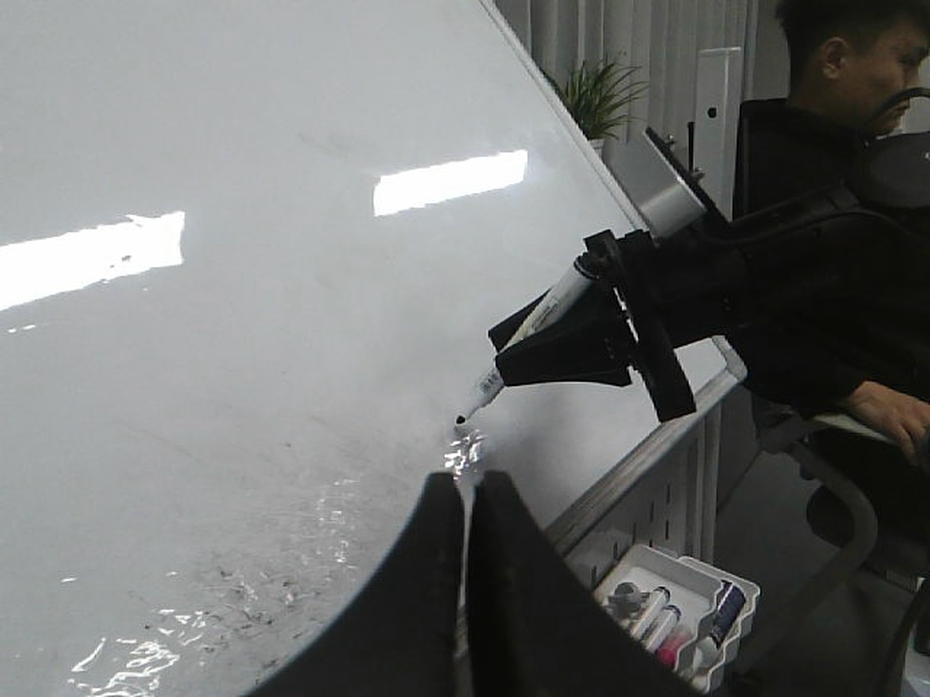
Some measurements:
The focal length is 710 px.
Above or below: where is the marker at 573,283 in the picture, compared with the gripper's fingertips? above
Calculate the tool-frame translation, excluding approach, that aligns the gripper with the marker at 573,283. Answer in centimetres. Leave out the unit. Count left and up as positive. [-6.4, -5.0]
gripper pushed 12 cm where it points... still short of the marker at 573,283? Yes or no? yes
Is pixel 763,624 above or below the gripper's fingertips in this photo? below
